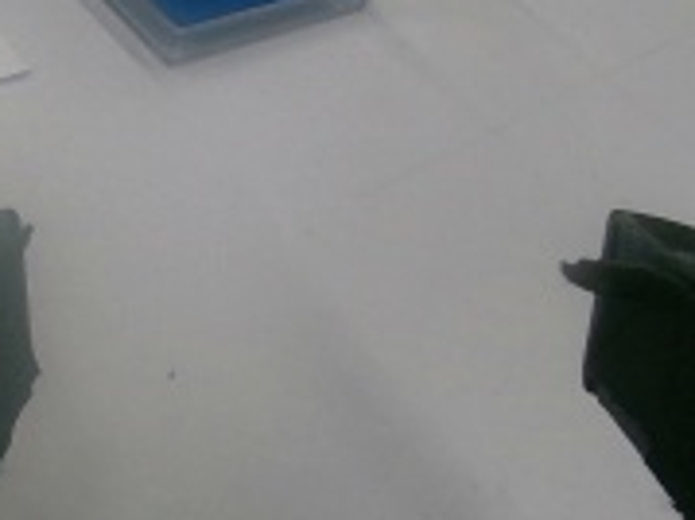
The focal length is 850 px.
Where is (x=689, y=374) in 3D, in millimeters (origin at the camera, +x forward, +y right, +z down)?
(85, 32, 11)

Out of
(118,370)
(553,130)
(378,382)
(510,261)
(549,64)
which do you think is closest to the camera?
(118,370)

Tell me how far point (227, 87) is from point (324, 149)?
34 mm

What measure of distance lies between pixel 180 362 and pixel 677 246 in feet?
0.38

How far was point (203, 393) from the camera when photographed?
0.581 feet

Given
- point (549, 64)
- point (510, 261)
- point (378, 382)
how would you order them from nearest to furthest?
point (378, 382) < point (510, 261) < point (549, 64)

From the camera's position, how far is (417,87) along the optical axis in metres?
0.28

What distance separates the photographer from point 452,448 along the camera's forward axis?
0.19 meters

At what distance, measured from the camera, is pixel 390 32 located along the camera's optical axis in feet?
0.96

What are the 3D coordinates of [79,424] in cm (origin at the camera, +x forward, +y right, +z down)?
(16.3, -5.3, 3.3)

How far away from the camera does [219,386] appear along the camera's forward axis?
0.18 meters

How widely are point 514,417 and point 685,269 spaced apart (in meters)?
0.12

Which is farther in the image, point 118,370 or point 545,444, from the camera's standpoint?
point 545,444

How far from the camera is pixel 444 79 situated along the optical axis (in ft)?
0.94

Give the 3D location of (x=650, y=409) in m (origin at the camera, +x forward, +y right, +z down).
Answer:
(0.091, 0.031, 0.015)

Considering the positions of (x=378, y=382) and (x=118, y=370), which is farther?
(x=378, y=382)

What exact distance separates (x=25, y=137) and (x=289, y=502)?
0.11 meters

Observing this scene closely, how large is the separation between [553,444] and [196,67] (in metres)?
0.14

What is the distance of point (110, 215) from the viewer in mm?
199

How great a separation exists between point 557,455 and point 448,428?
27 millimetres

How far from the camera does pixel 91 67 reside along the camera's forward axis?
0.754 ft

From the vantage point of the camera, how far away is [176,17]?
0.767ft
